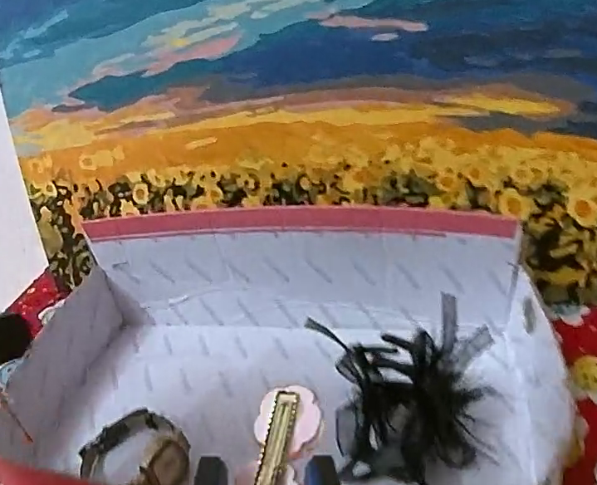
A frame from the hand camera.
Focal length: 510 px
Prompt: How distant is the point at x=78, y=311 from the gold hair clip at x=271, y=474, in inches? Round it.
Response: 10

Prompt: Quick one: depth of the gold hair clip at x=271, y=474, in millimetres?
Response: 118

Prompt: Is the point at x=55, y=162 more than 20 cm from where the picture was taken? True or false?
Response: True

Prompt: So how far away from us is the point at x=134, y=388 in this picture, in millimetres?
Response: 304

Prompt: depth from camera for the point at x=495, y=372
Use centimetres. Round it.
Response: 28

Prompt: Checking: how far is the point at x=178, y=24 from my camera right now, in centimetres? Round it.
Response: 32

